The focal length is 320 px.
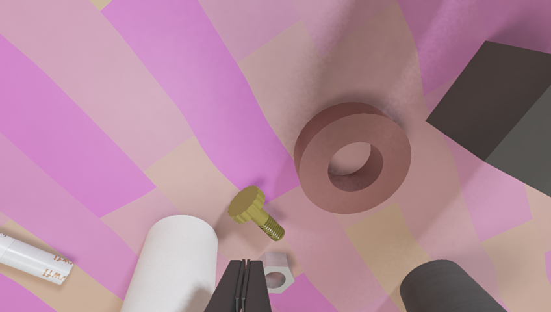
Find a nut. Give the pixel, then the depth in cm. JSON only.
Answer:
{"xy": [277, 278], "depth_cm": 23.3}

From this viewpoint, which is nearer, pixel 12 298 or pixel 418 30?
pixel 418 30

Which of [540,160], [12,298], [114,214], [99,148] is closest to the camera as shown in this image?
[540,160]

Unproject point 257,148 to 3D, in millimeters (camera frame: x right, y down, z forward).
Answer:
(-11, -4, 190)

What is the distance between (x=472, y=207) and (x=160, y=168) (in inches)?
8.42

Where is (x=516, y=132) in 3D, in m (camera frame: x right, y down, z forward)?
(0.107, -0.010, 0.143)

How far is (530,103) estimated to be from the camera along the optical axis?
0.455 ft

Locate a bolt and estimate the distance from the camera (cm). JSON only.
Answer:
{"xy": [251, 208], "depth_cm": 18.2}

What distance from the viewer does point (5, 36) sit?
149mm

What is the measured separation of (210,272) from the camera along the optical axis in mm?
181

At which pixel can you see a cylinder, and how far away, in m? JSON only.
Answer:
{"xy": [174, 268], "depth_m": 0.166}

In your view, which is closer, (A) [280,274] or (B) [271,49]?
(B) [271,49]

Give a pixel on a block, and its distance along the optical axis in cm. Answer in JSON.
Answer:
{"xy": [503, 112], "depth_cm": 14.9}

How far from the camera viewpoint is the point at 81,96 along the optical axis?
6.49 inches

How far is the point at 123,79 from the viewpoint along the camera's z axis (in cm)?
16.3

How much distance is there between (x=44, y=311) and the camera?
0.23 m

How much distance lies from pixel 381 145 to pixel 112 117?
145 millimetres

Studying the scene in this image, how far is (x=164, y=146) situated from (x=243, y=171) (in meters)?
0.05

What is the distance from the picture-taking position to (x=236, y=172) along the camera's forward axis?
196 millimetres

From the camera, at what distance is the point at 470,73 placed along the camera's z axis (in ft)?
0.58

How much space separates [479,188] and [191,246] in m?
0.20

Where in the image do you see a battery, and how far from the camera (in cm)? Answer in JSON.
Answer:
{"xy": [33, 260], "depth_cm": 19.4}
